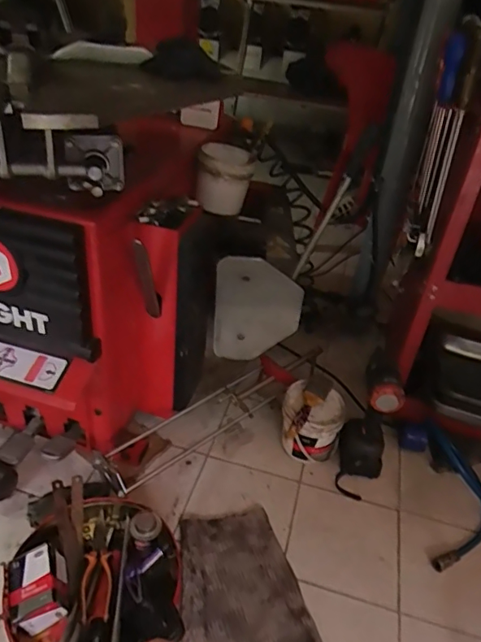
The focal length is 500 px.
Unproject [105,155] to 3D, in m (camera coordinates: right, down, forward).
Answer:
(-0.188, -0.230, 0.692)

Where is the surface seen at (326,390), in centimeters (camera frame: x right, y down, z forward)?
(18.0, 14.6, 104.0)

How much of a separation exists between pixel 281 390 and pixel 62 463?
0.470 meters

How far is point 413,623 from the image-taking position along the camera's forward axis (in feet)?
2.620

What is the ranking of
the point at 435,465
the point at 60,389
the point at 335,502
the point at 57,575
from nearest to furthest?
1. the point at 57,575
2. the point at 60,389
3. the point at 335,502
4. the point at 435,465

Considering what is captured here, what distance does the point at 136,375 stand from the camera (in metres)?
0.967

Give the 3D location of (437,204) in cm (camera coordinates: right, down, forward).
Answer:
(36.2, -21.4, 91.2)

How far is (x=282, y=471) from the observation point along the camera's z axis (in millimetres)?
1035

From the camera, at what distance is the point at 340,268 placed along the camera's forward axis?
5.756 ft

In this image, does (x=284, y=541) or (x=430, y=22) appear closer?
(x=284, y=541)

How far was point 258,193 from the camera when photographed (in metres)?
1.311

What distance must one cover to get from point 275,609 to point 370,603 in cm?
16.2

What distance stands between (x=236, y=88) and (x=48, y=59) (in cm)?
27.9

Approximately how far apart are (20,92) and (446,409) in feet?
3.026

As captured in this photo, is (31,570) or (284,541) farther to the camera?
(284,541)

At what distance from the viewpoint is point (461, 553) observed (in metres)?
0.901

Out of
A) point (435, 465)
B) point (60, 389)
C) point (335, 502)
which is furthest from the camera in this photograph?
point (435, 465)

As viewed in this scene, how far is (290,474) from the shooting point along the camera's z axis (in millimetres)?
1030

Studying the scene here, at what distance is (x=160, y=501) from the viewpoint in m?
0.940

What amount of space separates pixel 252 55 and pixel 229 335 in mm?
2150

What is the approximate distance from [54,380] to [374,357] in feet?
1.953

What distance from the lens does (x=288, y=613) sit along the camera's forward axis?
78.5cm

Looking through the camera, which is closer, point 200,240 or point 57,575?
point 57,575
